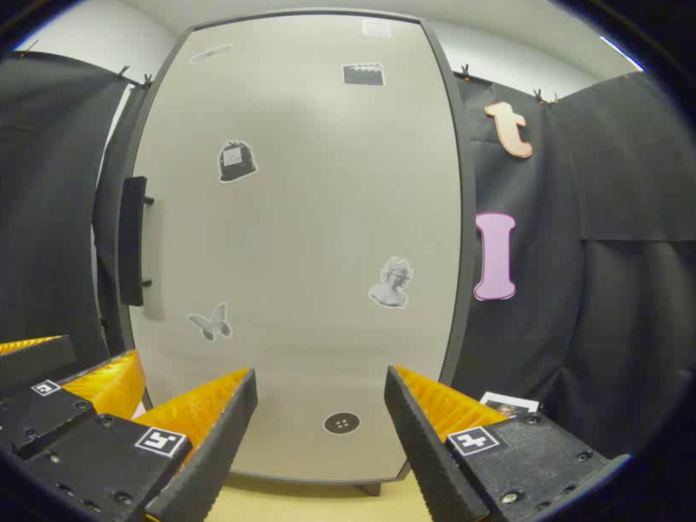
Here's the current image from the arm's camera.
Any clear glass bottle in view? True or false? false
Point to a handle. (133, 240)
Estimate, in the real 3D scene, the distance from point (272, 435) to point (226, 215). 28.4 cm
Point (414, 133) or point (108, 186), farther from camera? point (108, 186)
What's the range from the camera to the door at (297, 236)? 24.2 cm
